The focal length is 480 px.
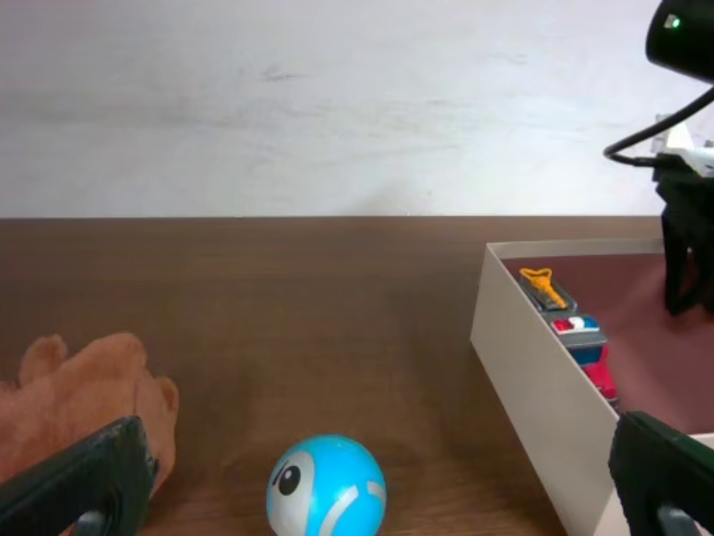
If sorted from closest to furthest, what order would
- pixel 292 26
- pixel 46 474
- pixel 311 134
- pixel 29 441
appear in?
pixel 46 474 < pixel 29 441 < pixel 292 26 < pixel 311 134

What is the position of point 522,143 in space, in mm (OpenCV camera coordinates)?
(209, -156, 595)

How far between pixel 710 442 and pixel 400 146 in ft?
1.493

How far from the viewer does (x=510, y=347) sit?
327mm

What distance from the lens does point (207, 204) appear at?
23.73 inches

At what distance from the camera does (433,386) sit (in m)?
0.357

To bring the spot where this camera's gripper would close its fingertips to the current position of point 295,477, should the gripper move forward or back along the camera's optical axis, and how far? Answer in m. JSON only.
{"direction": "forward", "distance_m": 0.131}

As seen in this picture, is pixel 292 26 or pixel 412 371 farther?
pixel 292 26

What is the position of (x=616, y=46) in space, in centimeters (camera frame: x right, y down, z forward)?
(30.6, -26.0, 54.7)

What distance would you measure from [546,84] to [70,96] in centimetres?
53.4

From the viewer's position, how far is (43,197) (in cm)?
58.3

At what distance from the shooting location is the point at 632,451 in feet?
0.280

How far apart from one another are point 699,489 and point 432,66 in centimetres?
54.5

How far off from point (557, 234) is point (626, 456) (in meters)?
0.554

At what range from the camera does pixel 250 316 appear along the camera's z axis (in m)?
0.430

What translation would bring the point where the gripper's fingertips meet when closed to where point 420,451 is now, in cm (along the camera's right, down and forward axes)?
(3.5, 8.3, 20.9)

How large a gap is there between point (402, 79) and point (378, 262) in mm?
213

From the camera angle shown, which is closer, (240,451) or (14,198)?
(240,451)

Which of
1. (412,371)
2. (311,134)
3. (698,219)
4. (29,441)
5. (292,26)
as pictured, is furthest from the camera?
(311,134)

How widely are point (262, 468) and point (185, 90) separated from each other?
0.419 metres

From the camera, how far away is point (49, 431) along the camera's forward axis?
0.226 m

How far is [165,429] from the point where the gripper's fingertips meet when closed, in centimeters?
20.9

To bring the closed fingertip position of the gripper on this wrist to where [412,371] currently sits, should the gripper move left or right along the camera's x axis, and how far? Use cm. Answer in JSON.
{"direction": "right", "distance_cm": 3.8}

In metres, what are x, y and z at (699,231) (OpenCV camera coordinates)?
(0.211, -0.022, 0.282)

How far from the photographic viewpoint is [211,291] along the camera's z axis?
1.524ft

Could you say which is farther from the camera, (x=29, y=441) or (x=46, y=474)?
(x=29, y=441)

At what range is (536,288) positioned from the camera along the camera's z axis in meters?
0.345
